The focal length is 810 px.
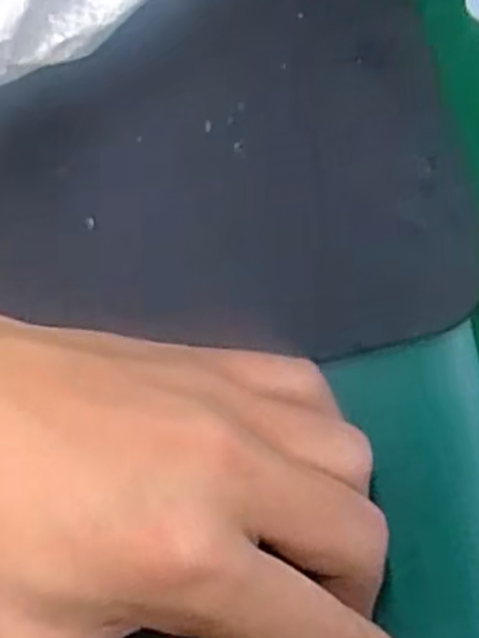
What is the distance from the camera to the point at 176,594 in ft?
0.580

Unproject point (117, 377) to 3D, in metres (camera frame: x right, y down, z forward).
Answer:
(-0.031, 0.014, 0.203)

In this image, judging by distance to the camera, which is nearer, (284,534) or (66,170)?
(284,534)

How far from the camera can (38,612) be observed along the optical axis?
0.188m

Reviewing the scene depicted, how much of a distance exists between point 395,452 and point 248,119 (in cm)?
11.7

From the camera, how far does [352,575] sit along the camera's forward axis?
0.680ft

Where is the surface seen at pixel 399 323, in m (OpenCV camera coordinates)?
(0.050, 0.001, 0.256)

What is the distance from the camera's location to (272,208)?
0.263 m

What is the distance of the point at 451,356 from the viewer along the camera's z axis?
257 mm

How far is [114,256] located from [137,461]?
9.3cm

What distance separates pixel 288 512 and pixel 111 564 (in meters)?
0.043

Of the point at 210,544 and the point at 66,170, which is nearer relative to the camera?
the point at 210,544

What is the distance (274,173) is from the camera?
264 millimetres

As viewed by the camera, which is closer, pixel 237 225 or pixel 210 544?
pixel 210 544

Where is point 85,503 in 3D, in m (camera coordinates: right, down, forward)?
(-0.034, 0.040, 0.180)

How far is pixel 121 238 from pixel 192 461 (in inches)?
3.85

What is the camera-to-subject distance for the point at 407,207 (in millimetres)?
259

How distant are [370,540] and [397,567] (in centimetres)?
6.5

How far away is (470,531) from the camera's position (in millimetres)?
260

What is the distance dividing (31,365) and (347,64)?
145mm

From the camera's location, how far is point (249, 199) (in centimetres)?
26.4
